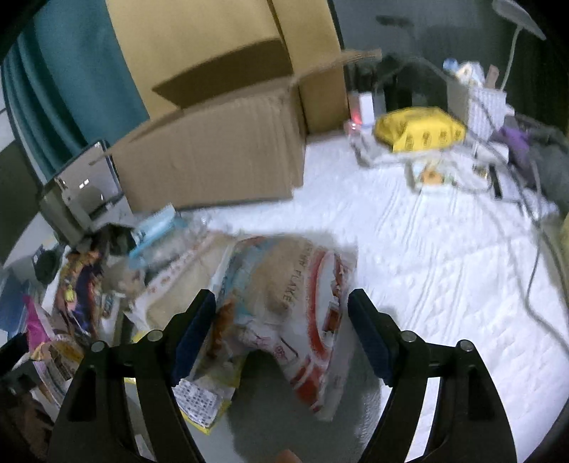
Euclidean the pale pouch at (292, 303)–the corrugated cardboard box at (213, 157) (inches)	7.6
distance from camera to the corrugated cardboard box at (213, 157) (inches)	9.0
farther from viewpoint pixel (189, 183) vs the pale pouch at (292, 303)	pixel (189, 183)
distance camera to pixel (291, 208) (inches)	9.8
